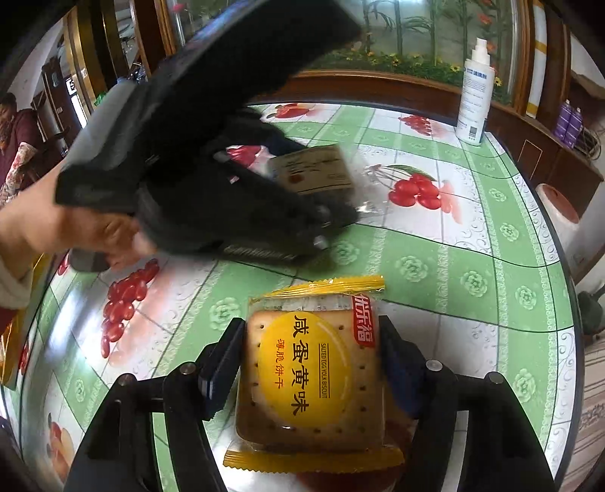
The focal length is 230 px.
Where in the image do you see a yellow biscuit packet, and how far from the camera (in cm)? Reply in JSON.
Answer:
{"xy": [312, 371], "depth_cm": 8.5}

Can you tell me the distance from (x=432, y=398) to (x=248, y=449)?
2.72 inches

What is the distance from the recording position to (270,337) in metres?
0.095

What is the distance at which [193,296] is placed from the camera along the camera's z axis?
144mm

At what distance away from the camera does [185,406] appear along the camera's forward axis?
5.1cm

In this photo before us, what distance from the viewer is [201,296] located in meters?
0.144

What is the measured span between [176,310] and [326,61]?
1.125 meters

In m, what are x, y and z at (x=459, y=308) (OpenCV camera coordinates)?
(0.094, 0.030, 0.121)

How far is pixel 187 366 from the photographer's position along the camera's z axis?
6.9 centimetres

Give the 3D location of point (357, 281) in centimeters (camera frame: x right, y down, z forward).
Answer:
(2.5, 1.0, 11.6)

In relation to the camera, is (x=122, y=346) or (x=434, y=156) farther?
(x=434, y=156)

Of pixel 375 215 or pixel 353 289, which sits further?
pixel 375 215

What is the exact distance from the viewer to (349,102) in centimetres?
34.9

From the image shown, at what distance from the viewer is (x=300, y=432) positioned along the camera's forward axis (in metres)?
0.071

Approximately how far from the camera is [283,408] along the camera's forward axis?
77 mm

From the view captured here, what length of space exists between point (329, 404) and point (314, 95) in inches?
44.71

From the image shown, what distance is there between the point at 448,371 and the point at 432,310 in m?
0.065

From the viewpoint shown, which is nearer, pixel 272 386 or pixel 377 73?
pixel 272 386
